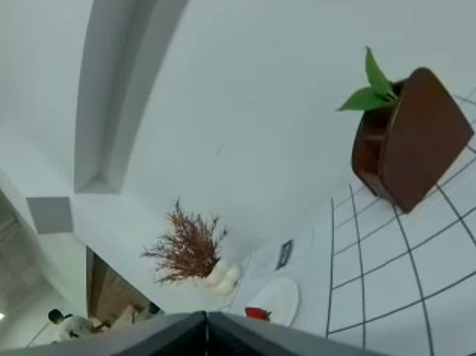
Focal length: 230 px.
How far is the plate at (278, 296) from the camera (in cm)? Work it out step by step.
True size ≈ 6.6 cm
Edges: (269, 312), (291, 280)
Size in the image = √((291 − 269)² + (312 − 280)²) = 39 px
Depth = focal length × true size / size in the image = 230 × 6.6 / 39 = 38.9 cm
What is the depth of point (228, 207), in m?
0.774
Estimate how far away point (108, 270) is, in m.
1.920
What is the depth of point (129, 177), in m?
0.952
